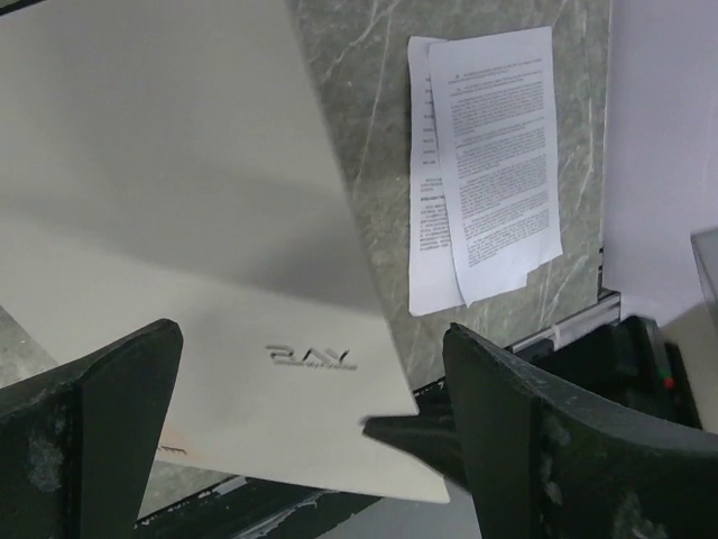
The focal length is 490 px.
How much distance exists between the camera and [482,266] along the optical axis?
613mm

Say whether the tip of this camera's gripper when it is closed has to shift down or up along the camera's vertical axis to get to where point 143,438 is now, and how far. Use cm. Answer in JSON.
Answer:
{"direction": "down", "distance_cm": 2.4}

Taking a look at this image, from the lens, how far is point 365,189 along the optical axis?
0.49m

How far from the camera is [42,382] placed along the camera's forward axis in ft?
0.29

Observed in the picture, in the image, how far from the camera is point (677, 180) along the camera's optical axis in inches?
28.05

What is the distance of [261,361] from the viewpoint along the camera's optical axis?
0.23 m

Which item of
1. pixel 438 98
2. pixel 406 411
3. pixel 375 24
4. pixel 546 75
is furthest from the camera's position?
pixel 546 75

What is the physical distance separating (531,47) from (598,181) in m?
0.24

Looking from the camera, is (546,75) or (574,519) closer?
(574,519)

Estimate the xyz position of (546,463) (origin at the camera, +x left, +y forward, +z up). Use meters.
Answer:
(-0.031, 0.081, -0.032)

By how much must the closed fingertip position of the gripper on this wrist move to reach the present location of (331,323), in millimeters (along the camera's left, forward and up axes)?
(-4, 52, -4)

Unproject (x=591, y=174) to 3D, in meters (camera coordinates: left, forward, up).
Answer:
(-0.333, 0.716, 0.136)

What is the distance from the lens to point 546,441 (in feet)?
0.27

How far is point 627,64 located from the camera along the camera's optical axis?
28.46 inches

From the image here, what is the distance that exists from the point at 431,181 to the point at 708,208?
16.88 inches

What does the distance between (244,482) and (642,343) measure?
0.40 meters

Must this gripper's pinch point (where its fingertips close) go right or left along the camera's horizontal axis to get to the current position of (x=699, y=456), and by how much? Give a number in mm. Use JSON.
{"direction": "right", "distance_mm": 49}

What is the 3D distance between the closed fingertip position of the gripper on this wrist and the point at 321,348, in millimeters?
66

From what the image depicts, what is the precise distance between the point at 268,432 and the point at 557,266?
1.811ft

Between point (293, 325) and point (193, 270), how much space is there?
0.05 metres

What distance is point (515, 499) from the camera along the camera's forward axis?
0.09m

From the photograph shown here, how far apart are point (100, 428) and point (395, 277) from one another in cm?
44.9

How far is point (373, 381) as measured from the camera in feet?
0.72

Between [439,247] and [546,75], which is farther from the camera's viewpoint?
[546,75]

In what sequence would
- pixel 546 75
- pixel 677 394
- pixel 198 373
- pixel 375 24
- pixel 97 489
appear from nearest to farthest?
pixel 97 489 → pixel 677 394 → pixel 198 373 → pixel 375 24 → pixel 546 75

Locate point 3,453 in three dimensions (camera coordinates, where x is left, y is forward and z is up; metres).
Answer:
(0.051, 0.066, -0.027)

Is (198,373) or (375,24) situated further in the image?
(375,24)
